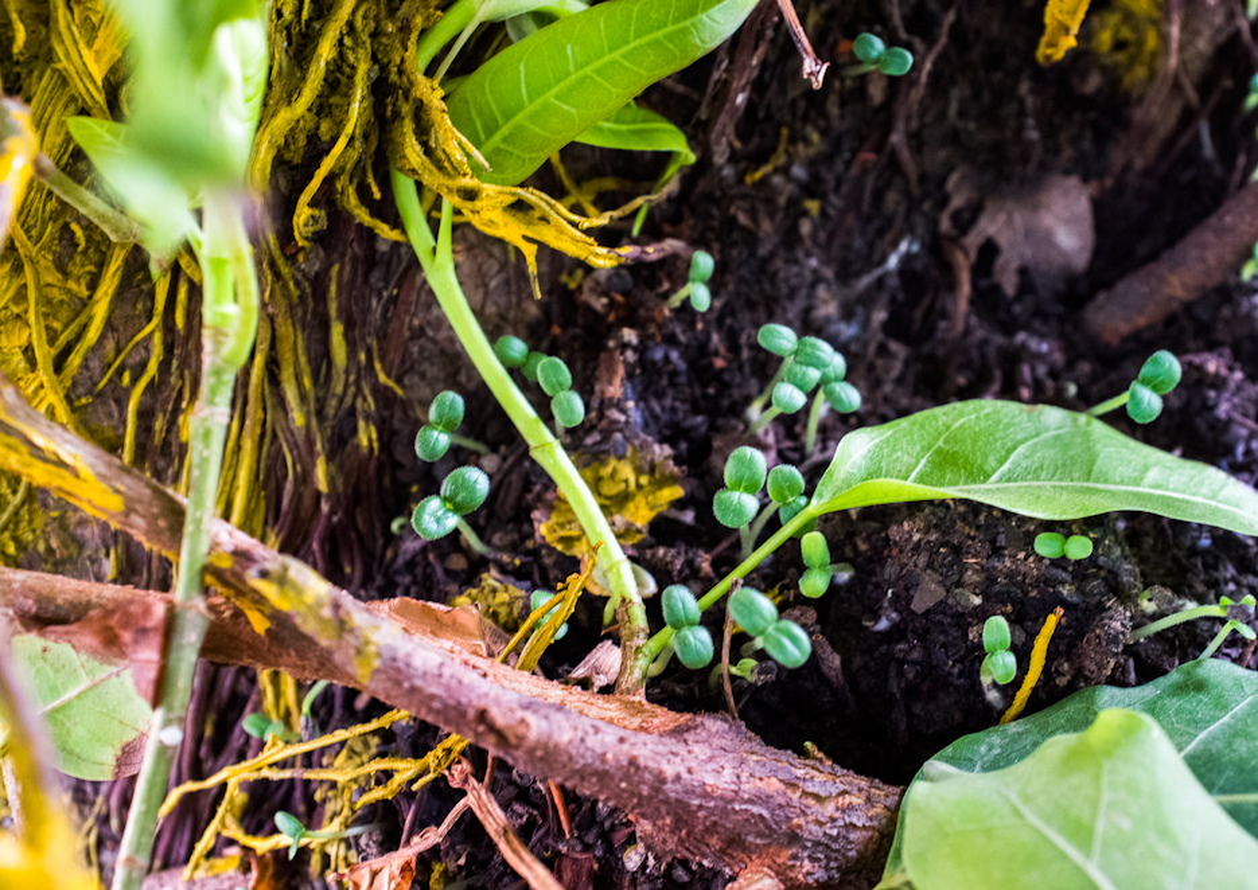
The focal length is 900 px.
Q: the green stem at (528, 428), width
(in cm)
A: roughly 0.4 cm
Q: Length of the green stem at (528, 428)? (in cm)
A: roughly 10.4 cm
